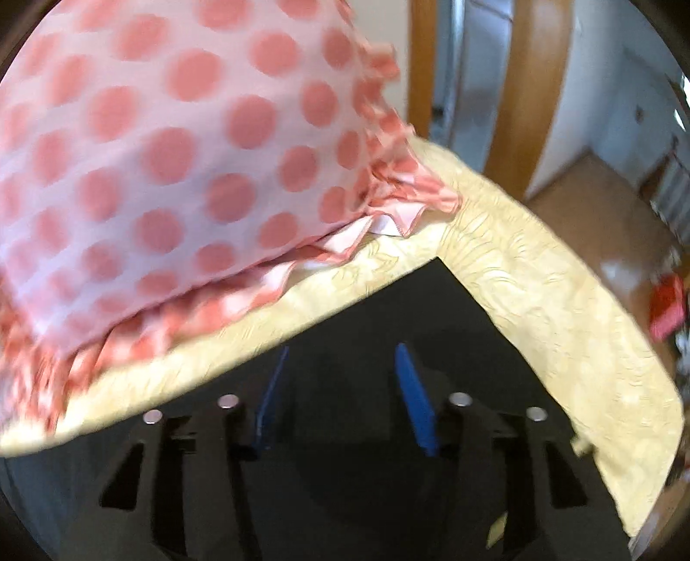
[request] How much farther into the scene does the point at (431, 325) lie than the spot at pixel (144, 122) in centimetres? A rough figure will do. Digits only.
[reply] 8
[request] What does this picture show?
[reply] It shows a gripper above a dark cloth spread on a pale yellow patterned cover, with a pink-dotted, ruffled pillow nearby and a doorway in the background.
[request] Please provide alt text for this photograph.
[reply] A gripper is positioned over a dark cloth on a pale yellow surface, beside a ruffled polka-dot pillow.
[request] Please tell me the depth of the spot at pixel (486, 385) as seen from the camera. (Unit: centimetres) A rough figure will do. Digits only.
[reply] 14
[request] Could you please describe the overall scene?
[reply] A black gripper with blue parts reaches in from the bottom of the view, over a dark piece of fabric lying on a pale yellow patterned cover. A white pillow with coral-pink dots and a ruffled edge rests at the upper left. In the blurred background, there is a wood-trimmed doorway, a brown floor and a red object at the right.
